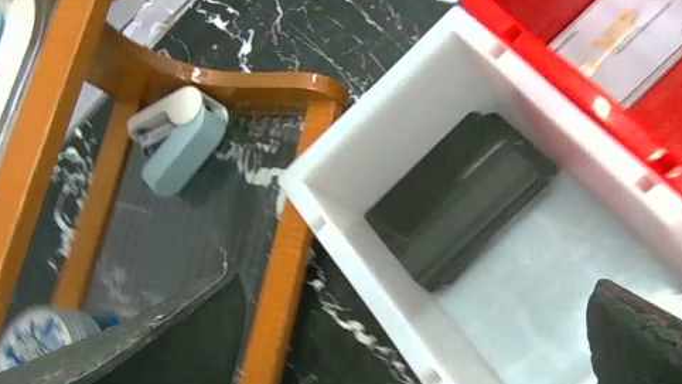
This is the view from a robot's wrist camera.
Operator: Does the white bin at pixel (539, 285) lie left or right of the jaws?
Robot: right
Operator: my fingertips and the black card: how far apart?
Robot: about 0.180m
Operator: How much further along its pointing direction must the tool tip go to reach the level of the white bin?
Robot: about 0.091m
